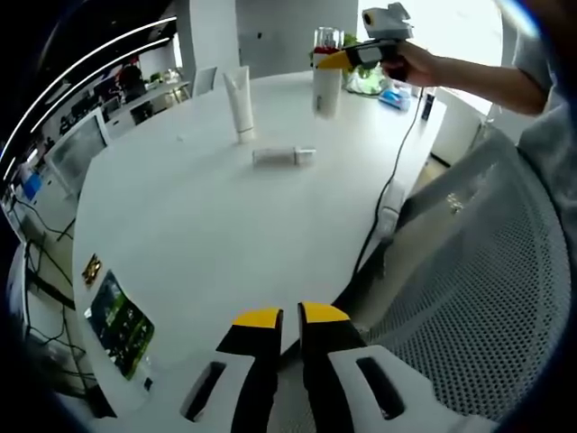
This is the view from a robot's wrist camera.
Tell me the distance from the viewpoint to the spot at pixel x=268, y=70. I need it in inches. Tell me briefly. -> It's roughly 99.4 in from the lens.
Is it the tube near x=239, y=105 or the spot at pixel x=333, y=318 that's closer to the camera? Tell me briefly. -> Should be the spot at pixel x=333, y=318.
I'm trying to figure out if the small bottle near x=283, y=156 or the round table near x=208, y=235 is closer to the camera. Which? Tell me briefly. -> That's the round table.
